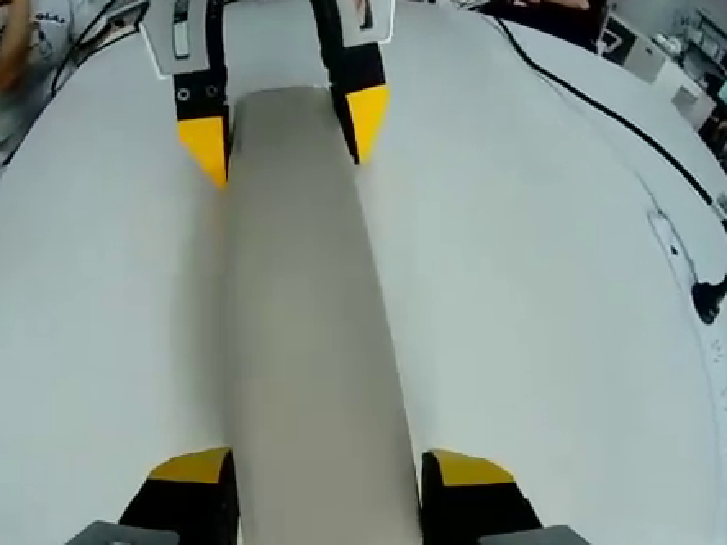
(1) Distance from the surface at (207,321) to the surface at (89,454), in centimetres? A rough figure will do.
Solution: My estimate is 8 cm.
(2) Distance from the surface at (267,513) to the surface at (467,149), in centimetres? A rough figure will do.
Solution: My estimate is 22 cm.
(3) Distance from the surface at (275,25) to the surface at (438,197), in centimetres? A rough figure will do.
Solution: My estimate is 30 cm.
(4) Depth reading at the surface at (438,197), in centimetres? A rough figure will do.
Solution: Roughly 19 cm.
